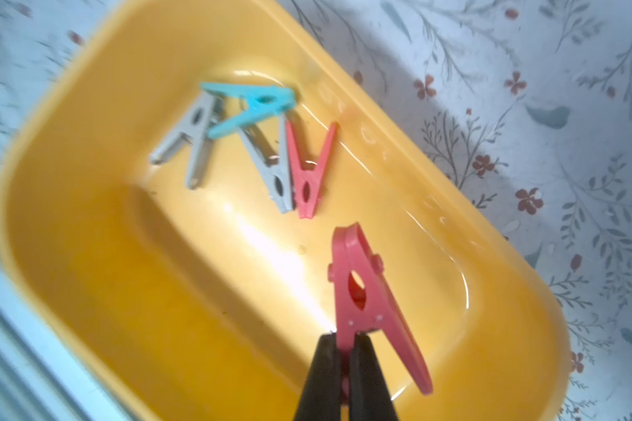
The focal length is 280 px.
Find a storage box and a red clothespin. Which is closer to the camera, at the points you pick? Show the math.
Storage box: at (55, 190), depth ≈ 13.8 cm
Red clothespin: at (361, 290), depth ≈ 8.3 cm
Comparison: 8.3 < 13.8
Closer: red clothespin
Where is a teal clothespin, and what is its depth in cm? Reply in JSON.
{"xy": [257, 108], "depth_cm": 16.5}
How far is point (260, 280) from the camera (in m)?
0.185
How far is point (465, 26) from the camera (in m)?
0.172
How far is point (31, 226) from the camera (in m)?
0.131
